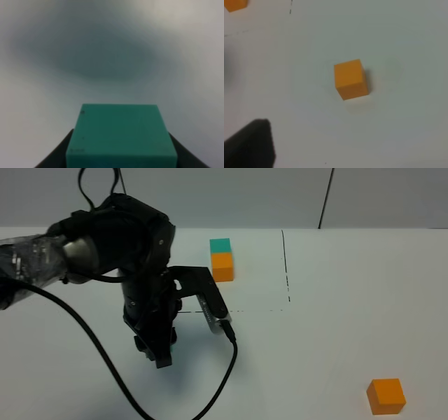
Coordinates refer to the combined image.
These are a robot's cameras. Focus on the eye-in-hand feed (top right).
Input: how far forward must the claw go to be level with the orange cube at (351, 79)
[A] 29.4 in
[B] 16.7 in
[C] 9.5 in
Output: C
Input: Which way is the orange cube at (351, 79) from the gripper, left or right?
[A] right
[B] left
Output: B
